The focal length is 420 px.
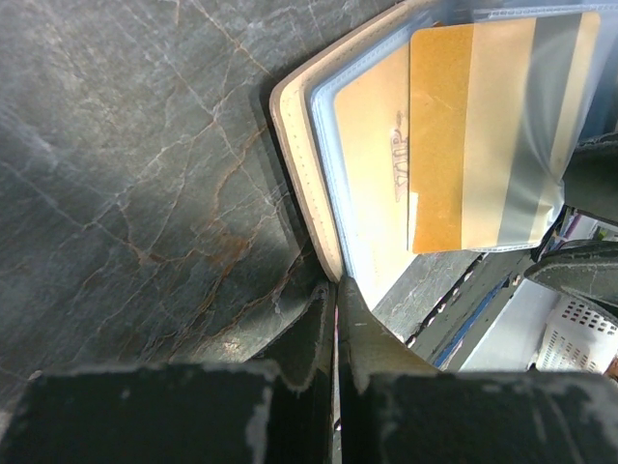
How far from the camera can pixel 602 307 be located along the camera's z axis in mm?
133

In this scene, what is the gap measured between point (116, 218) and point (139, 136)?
17mm

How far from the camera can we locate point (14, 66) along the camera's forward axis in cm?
6.7

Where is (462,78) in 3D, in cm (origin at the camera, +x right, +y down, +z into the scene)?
(4.6, -4.6, 12.2)

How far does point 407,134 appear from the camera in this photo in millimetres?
132

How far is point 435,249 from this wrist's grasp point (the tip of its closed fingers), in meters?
0.044

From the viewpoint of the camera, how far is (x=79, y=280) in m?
0.087

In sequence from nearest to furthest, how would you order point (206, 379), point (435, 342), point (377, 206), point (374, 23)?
point (206, 379) → point (374, 23) → point (377, 206) → point (435, 342)

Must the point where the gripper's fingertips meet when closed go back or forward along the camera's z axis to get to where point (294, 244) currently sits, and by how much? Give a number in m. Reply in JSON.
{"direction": "back", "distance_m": 0.018}

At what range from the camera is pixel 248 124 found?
0.332 ft

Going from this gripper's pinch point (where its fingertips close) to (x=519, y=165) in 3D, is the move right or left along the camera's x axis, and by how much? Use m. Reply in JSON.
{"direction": "right", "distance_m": 0.063}

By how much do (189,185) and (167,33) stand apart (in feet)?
0.102

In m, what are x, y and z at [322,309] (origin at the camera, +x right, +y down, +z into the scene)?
(0.004, 0.020, 0.108)

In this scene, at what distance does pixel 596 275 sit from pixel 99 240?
136 millimetres

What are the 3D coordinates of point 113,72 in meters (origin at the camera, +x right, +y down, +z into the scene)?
(-0.034, -0.028, 0.077)

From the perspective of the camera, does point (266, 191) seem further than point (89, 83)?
Yes

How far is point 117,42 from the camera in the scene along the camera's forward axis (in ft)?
0.246

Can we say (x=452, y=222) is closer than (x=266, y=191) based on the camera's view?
No

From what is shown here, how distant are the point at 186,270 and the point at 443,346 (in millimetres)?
238

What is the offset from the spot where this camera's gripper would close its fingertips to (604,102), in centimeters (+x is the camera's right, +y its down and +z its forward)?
(10.5, -6.9, 0.4)

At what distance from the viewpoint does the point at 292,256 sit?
132 mm

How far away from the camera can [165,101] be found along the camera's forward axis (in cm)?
8.5

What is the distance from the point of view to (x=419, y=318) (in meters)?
0.236

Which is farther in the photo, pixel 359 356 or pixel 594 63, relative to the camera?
pixel 594 63

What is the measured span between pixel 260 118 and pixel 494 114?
76 mm

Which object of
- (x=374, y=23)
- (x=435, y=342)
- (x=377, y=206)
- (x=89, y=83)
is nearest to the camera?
(x=89, y=83)
